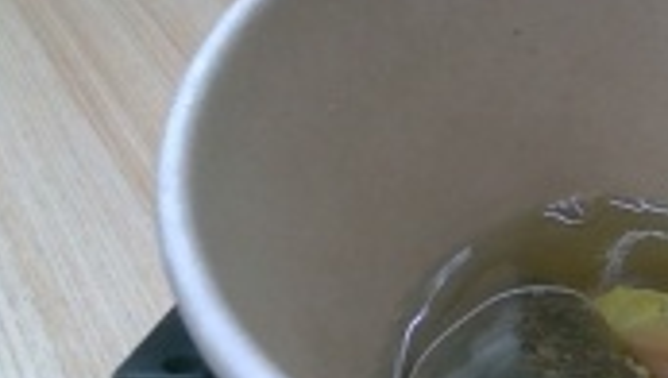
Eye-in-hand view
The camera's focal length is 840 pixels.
Operator: Please report the distance between the lens and the point at (399, 113). [meters] Round it. Leave out the unit.
Robot: 0.10
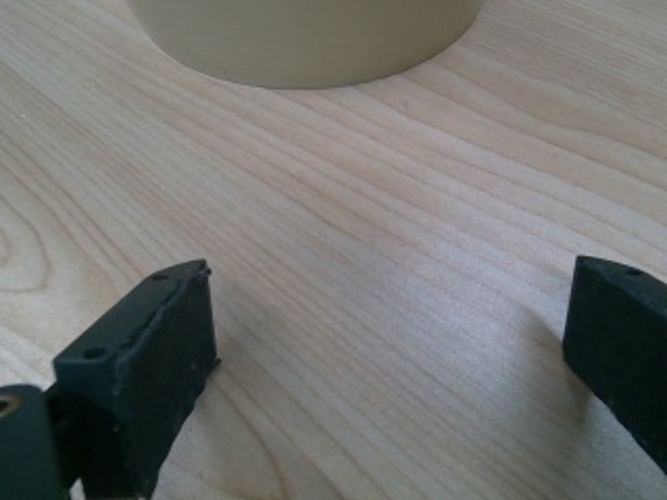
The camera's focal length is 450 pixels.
Operator: Please report the distance between the lens and the point at (109, 413). [meters] Round it. Leave out the unit.
Robot: 0.06
